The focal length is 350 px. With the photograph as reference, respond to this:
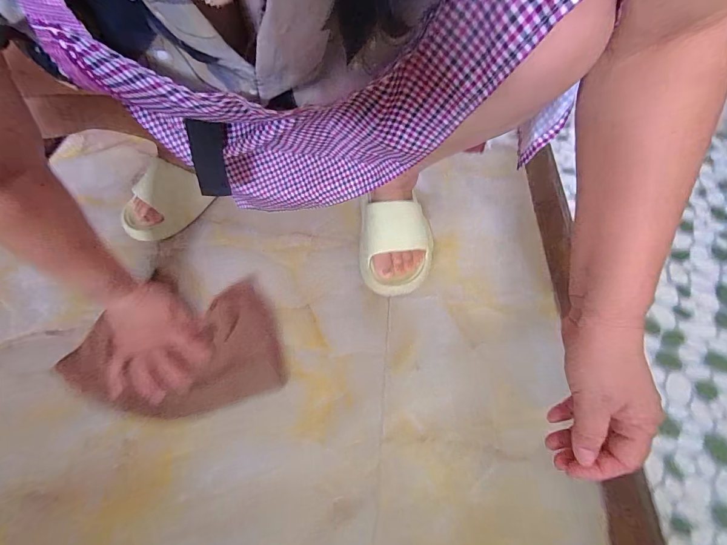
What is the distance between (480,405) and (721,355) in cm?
26.2

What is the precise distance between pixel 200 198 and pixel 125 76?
44.9cm

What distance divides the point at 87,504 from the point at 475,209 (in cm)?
65.7

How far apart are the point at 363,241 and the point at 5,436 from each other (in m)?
0.511

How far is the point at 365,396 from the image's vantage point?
17.51 inches

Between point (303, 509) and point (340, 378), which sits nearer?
point (303, 509)

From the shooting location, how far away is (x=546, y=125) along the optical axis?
0.288 meters

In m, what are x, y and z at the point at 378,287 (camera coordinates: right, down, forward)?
(0.022, 0.021, 0.504)

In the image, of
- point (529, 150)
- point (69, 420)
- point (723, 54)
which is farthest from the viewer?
point (69, 420)

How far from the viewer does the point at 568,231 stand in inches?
19.42

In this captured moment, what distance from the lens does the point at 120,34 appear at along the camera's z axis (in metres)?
0.178

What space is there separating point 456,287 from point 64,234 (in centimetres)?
47.5

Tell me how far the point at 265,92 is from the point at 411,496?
16.13 inches

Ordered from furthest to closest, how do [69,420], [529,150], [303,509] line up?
[69,420]
[303,509]
[529,150]

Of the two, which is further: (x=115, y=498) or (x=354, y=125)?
(x=115, y=498)

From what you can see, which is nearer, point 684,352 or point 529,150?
point 529,150

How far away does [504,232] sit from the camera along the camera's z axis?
59.7 cm

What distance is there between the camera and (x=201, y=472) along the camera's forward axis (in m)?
0.403

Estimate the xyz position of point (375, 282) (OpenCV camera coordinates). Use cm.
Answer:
(1.7, 1.4, 50.7)

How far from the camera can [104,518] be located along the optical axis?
37.8 cm

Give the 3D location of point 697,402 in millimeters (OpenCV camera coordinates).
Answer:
(342, 134, 363)

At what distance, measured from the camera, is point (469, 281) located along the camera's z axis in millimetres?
541

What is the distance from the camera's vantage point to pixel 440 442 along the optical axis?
419mm
